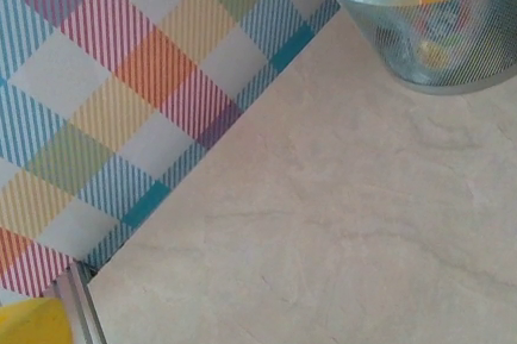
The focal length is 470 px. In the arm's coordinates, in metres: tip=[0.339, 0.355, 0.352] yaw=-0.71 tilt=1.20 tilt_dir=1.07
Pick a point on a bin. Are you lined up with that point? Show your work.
Bin: at (461, 11)
Spot straight below the gripper: below the image
Gap right in the image ≈ 0.061 m
Gap up in the image ≈ 0.324 m
Image right, in the arm's axes = (cos(yaw), sin(yaw)) = (cos(-0.71), sin(-0.71)) = (0.758, -0.652)
Image up, in the arm's axes = (-sin(yaw), cos(yaw)) = (0.652, 0.758)
Move = gap right × image right + gap up × image up = 0.061 × (0.758, -0.652) + 0.324 × (0.652, 0.758) = (0.257, 0.206) m
New position = tip + move = (0.339, 0.355) + (0.257, 0.206) = (0.596, 0.561) m
Distance to move = √(0.257² + 0.206²) = 0.329 m
Lined up (within 0.02 m)? 0.329 ≥ 0.02, so no
